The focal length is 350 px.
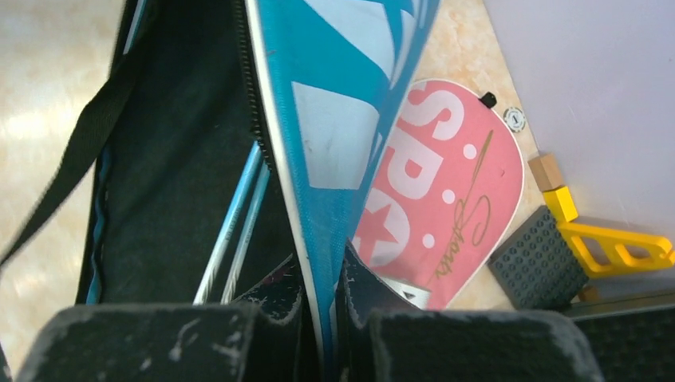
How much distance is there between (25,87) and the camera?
35.1cm

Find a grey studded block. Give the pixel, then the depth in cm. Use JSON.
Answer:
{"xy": [538, 258], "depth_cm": 48.9}

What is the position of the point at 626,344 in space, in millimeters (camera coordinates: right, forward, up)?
(340, 400, -180)

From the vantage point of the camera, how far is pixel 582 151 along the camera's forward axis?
18.92 inches

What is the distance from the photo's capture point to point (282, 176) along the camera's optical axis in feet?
0.28

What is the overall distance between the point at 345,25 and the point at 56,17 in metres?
0.42

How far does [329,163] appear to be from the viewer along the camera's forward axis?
9.6cm

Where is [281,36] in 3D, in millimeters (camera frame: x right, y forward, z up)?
(-14, 86, 39)

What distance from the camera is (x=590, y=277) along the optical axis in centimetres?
51.0

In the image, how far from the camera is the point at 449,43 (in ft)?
1.69

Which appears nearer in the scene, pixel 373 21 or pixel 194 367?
pixel 194 367

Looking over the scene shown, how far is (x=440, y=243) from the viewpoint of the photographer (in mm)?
433

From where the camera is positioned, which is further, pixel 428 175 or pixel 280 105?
pixel 428 175

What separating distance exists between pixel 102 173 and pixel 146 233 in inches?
2.98

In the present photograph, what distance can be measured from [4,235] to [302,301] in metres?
0.40

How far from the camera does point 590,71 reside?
1.436 feet

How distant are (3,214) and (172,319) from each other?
0.43 meters

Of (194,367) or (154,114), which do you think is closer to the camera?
(194,367)
